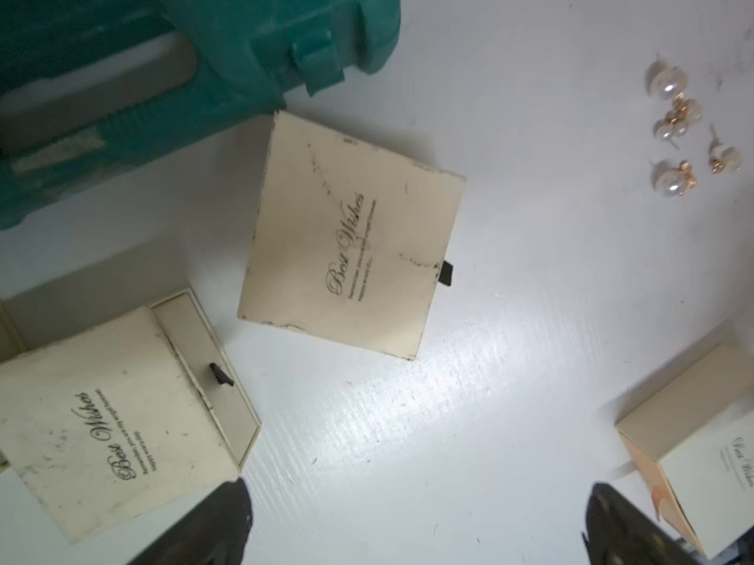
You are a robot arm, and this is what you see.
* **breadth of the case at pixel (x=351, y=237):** 0.076 m.
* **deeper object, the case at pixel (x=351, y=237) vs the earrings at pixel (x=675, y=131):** The earrings.
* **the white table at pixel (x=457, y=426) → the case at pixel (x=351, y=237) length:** 0.123 m.
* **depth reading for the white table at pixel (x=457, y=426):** 0.204 m.
